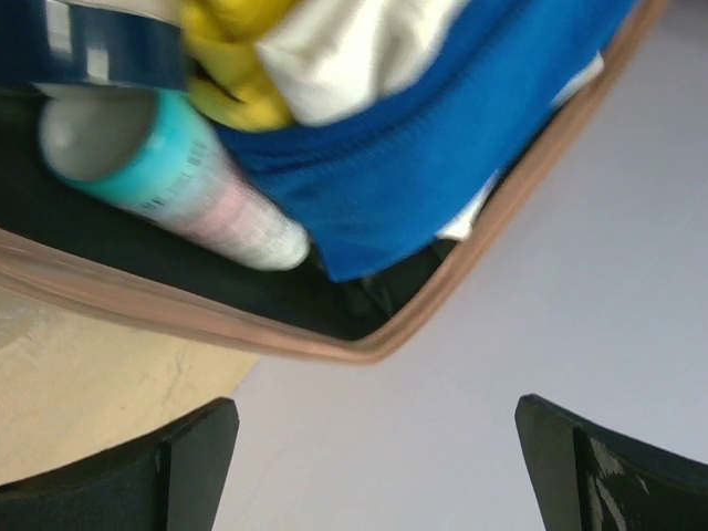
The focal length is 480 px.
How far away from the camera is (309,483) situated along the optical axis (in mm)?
459

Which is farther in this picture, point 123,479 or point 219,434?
point 219,434

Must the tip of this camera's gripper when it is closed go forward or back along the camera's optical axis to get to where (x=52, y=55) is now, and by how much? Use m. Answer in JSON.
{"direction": "back", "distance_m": 0.045}

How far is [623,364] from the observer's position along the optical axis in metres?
0.367

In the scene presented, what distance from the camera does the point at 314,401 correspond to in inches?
18.37

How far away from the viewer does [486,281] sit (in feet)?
1.366

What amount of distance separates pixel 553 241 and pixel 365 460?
0.259 m

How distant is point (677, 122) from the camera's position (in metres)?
0.370

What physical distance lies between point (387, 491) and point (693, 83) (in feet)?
1.417

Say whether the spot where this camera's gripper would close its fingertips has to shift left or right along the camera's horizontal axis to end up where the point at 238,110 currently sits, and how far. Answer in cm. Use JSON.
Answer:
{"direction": "left", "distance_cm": 4.1}

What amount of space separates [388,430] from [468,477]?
80mm

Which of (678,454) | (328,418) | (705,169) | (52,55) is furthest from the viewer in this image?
(328,418)

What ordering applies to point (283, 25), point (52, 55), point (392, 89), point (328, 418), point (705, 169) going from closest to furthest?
point (52, 55) < point (283, 25) < point (392, 89) < point (705, 169) < point (328, 418)

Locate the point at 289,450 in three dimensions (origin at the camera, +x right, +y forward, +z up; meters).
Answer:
(-0.063, 0.472, -0.181)

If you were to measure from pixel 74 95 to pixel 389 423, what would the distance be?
0.375 m

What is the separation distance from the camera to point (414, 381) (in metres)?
0.431

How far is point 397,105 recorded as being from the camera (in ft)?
0.507

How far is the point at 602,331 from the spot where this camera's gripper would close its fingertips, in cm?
30.0

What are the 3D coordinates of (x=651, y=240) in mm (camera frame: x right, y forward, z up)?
(238, 369, 20)

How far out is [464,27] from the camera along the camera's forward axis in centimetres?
14.7

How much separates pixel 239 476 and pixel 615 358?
0.373m

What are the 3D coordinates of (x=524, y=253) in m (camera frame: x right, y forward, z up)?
(0.148, 0.406, 0.010)

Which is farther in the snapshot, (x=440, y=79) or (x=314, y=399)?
(x=314, y=399)

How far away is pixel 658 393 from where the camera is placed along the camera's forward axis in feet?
1.163

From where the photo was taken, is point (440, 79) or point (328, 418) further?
point (328, 418)

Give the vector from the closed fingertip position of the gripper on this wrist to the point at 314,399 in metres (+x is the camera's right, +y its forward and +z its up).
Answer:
(-0.045, 0.319, -0.102)

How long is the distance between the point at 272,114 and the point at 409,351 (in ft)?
1.068
